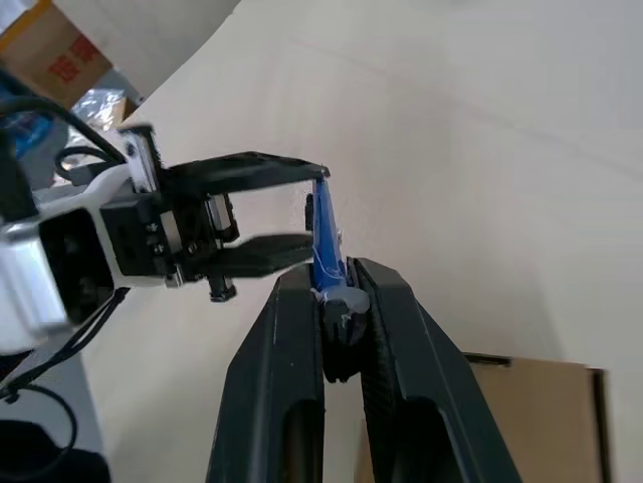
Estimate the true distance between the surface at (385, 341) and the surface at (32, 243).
It's about 12.6 cm.
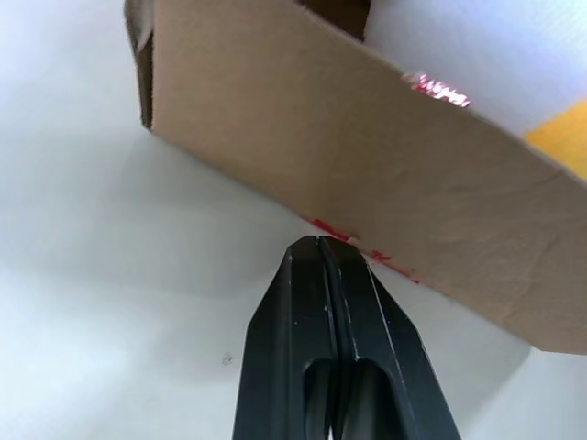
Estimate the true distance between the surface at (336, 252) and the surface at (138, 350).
It's about 5.2 cm.
